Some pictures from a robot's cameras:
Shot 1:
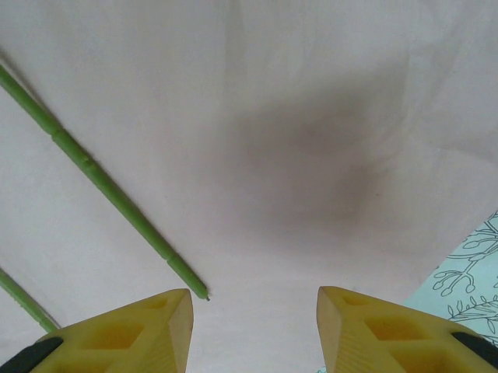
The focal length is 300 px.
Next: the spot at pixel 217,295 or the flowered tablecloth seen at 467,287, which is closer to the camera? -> the flowered tablecloth seen at 467,287
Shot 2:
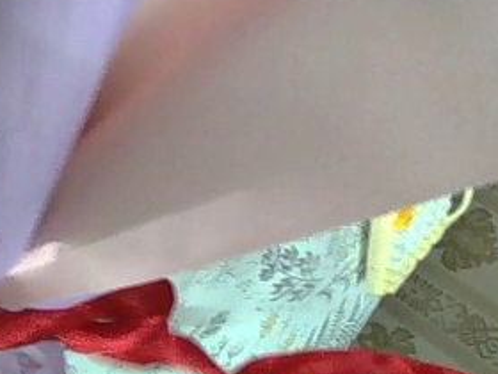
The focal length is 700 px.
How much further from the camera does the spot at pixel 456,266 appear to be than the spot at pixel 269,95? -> about 56.1 cm
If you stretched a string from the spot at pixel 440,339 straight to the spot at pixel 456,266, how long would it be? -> about 7.3 cm
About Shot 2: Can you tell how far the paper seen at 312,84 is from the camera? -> about 11.4 cm
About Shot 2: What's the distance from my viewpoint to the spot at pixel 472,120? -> about 10.6 cm
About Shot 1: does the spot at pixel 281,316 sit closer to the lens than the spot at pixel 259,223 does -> no
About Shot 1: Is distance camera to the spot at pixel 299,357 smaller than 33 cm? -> yes
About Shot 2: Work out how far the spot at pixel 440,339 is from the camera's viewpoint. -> about 67.3 cm
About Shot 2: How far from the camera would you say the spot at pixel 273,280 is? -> about 39.7 cm
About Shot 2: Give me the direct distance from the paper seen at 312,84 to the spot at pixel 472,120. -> about 2.6 cm
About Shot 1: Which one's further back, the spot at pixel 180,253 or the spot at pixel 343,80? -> the spot at pixel 180,253
